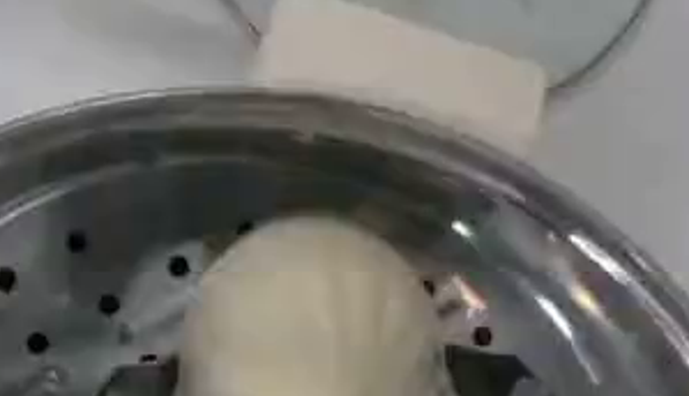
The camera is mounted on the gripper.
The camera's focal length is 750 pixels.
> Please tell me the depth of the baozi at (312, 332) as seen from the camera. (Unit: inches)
8 in
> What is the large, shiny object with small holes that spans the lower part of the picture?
A metal steamer basket
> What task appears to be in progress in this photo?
Handling a bun in a steamer
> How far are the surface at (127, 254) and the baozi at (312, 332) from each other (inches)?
3 in
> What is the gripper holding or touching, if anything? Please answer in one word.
Bun
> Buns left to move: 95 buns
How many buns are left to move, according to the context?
95 buns
